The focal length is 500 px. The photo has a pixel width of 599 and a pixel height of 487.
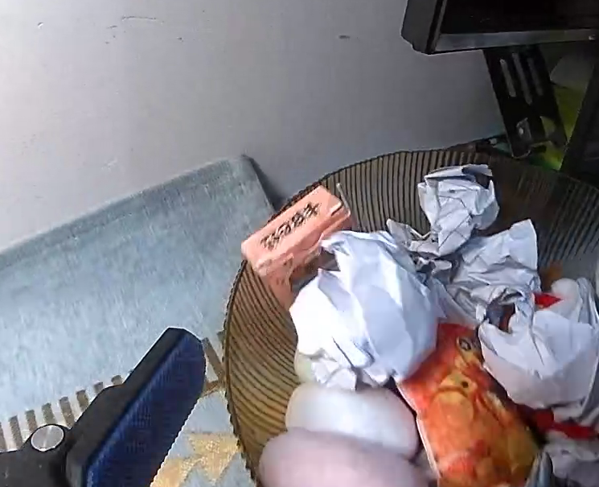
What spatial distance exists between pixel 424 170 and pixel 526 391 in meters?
0.147

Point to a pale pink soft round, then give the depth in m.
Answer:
(341, 476), 0.130 m

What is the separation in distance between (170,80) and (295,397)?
0.167 meters

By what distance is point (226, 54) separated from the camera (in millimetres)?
247

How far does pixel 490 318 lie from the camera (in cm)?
18.4

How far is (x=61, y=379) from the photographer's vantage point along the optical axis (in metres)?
0.233

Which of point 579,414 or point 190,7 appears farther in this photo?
point 190,7

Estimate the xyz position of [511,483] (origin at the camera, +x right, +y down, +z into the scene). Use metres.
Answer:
(0.070, 0.088, 0.150)

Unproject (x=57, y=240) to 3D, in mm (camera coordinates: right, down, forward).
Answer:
(-140, 1, 260)

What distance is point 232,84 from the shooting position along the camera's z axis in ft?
0.860

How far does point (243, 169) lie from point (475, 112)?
0.709 ft

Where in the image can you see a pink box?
[297, 238]

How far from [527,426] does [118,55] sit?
24.4 centimetres

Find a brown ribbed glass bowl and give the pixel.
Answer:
(248, 347)

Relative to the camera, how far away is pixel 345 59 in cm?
28.8

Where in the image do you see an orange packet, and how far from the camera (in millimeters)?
(473, 419), 159 millimeters

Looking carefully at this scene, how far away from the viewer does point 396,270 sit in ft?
0.548

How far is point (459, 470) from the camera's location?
0.490 ft

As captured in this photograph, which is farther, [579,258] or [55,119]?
[579,258]

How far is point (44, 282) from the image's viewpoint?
26.0cm

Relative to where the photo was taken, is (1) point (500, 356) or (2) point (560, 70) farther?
(2) point (560, 70)
